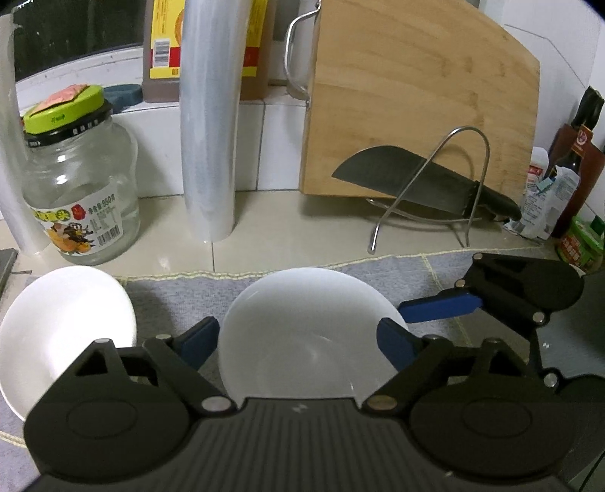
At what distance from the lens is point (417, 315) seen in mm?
171

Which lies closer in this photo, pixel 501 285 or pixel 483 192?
pixel 501 285

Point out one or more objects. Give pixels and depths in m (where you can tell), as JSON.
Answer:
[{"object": "green lid", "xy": [68, 112]}, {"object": "white bowl", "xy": [309, 333], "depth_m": 0.177}, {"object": "cleaver", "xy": [391, 170], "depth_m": 0.238}, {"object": "wooden cutting board", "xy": [415, 95], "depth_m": 0.217}, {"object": "grey mat", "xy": [182, 299], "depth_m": 0.204}]

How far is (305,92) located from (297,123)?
0.08 metres

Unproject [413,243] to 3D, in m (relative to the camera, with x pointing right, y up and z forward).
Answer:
(0.130, 0.011, 0.305)

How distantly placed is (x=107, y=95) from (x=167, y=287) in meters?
0.21

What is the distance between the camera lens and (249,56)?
221mm

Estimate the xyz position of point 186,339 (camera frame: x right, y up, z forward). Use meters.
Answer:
(-0.047, -0.035, 0.106)

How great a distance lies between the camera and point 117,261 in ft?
0.72

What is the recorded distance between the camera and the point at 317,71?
0.19 metres

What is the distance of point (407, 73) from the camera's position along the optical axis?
0.672ft

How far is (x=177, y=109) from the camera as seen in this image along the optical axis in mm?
233

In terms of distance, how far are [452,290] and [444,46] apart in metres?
0.24

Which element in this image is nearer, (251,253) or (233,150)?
(233,150)

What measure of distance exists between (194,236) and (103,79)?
0.877 feet

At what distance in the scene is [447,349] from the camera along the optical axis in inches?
3.24

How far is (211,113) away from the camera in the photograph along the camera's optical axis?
0.18 m

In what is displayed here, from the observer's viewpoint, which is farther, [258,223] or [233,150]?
[258,223]
